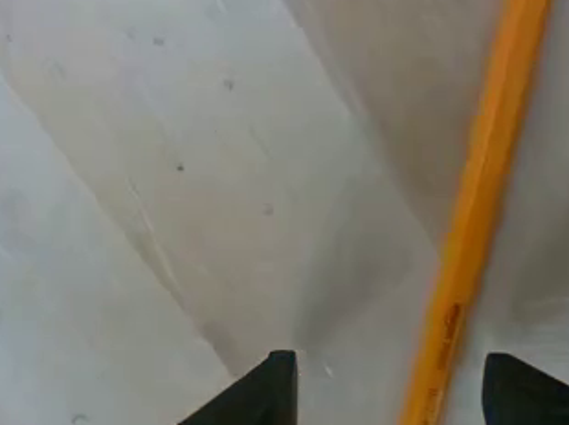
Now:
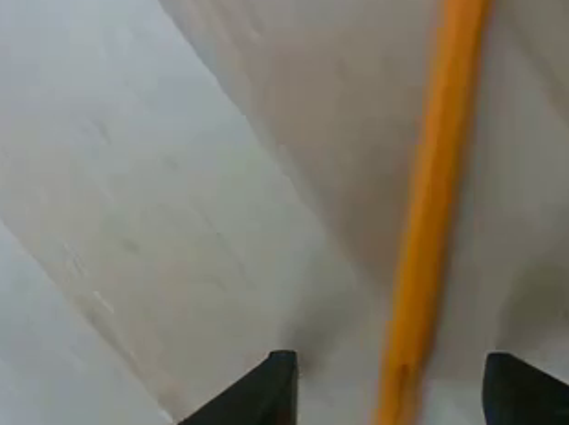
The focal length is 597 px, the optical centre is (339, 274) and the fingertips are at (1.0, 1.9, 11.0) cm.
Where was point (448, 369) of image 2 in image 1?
[495, 309]
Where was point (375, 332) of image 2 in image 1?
[423, 271]
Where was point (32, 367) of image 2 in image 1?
[73, 291]
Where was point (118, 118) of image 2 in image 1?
[178, 31]
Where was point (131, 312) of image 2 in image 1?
[178, 237]
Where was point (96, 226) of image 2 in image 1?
[147, 148]
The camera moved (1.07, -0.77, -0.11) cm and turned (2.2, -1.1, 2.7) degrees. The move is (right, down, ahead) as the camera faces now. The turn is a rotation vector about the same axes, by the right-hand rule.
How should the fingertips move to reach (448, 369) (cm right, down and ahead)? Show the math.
Match in image 1: (495, 309)
Lens distortion: small
With the camera's turn undone = (495, 309) rotated by (-2.2, 1.1, -2.7) degrees = (510, 325)
Disparity in x = 510 − 448 = 62 px
Pixels from centre = 510 − 339 = 171 px
Depth = (focal length × move right − pixels from centre × move ahead) / disparity = (597 × 1.07 − 171 × (-0.11)) / 62 = (638.79 − (-18.81)) / 62 = 657.6 / 62 = 10.6 cm
Right of the camera = (x − centre x) × depth / focal length = (448 − 339) × 10.6 / 597 = 1.9 cm
Down from the camera = (y − centre y) × depth / focal length = (369 − 274) × 10.6 / 597 = 1.7 cm
From the fingertips = (right, down, depth) − fingertips = (1.9, 1.7, 10.6) − (1.0, 1.9, 11.0) = (0.9, -0.2, -0.4) cm
Between the fingers? yes
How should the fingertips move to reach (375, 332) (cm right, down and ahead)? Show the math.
Match in image 1: (423, 271)
Lens distortion: small
With the camera's turn undone = (423, 271) rotated by (-2.2, 1.1, -2.7) degrees = (435, 290)
Disparity in x = 435 − 375 = 60 px
Pixels from centre = 435 − 339 = 96 px
Depth = (focal length × move right − pixels from centre × move ahead) / disparity = (597 × 1.07 − 96 × (-0.11)) / 60 = (638.79 − (-10.56)) / 60 = 649.35 / 60 = 10.8 cm
Right of the camera = (x − centre x) × depth / focal length = (375 − 339) × 10.8 / 597 = 0.7 cm
Down from the camera = (y − centre y) × depth / focal length = (332 − 274) × 10.8 / 597 = 1.0 cm
From the fingertips = (right, down, depth) − fingertips = (0.7, 1.0, 10.8) − (1.0, 1.9, 11.0) = (-0.3, -0.9, -0.2) cm
Between the fingers? yes
